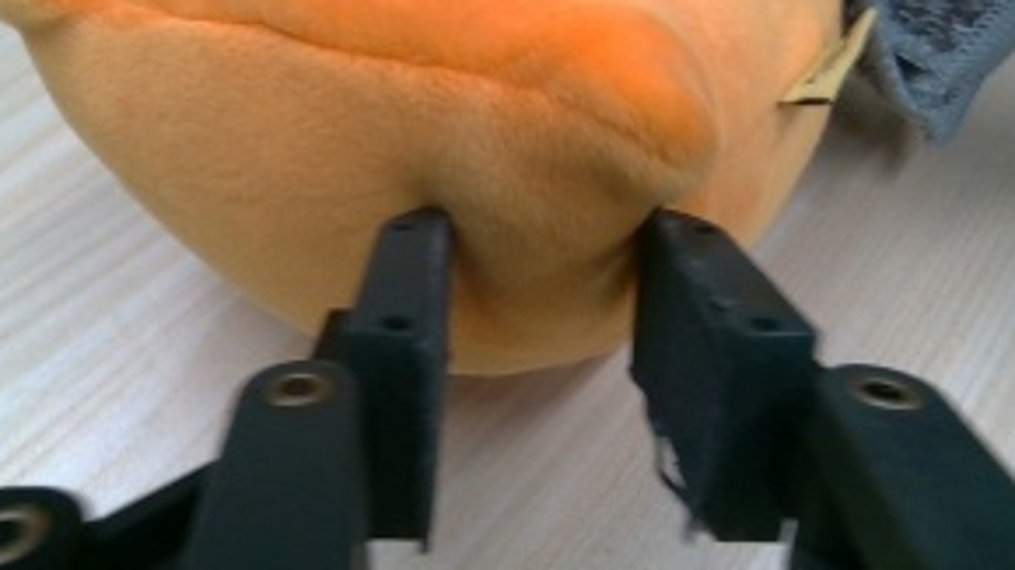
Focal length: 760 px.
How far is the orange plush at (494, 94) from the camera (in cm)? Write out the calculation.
Physical size ~ 11.3 cm
Edges: (54, 94), (782, 94)
Apparent size = 782 - 54 = 728 px
Distance from the camera = focal length * physical size / apparent size = 760 * 11.3 / 728 = 11.8 cm
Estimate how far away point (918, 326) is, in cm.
17.4
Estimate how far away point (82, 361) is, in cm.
16.2
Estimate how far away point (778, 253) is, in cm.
18.6
